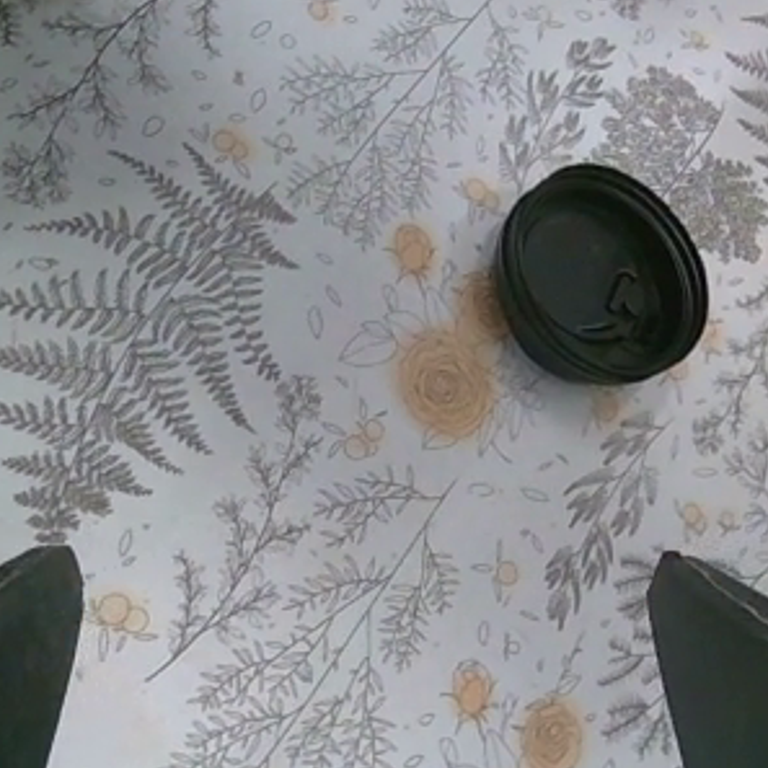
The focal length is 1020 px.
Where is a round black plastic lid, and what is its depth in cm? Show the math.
Position in the image: (598, 275)
Edge pixels: (567, 168), (631, 381)
Size in pixels = √((631 − 567)² + (381 − 168)²) = 222 px
Real size ≈ 9.2 cm
Depth = focal length × real size / size in pixels = 1020 × 9.2 / 222 = 42.3 cm
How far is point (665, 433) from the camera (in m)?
0.44
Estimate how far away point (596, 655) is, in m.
0.40
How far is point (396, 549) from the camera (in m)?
0.37
